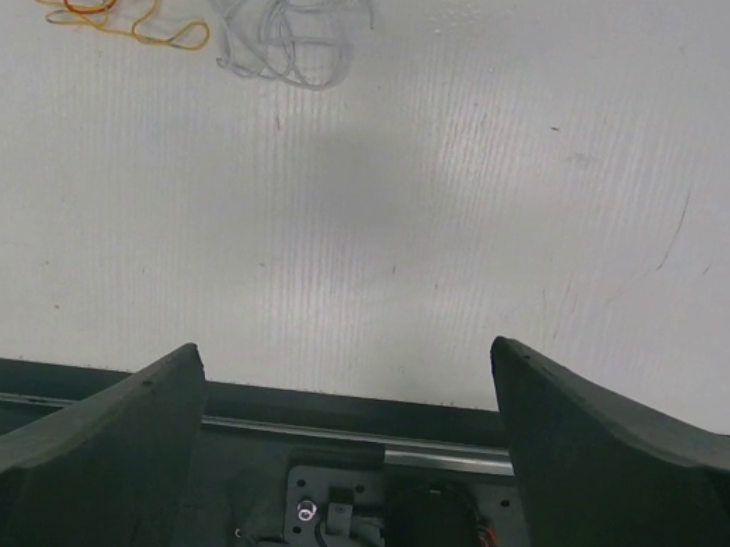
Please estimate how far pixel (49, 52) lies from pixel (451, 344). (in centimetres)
approx. 28.7 cm

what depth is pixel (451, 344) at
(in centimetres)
approx. 34.9 cm

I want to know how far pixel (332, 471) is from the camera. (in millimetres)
approx. 374 mm

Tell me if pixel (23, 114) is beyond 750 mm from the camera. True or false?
false

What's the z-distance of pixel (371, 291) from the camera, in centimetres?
approx. 33.8 cm

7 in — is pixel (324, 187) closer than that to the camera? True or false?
false

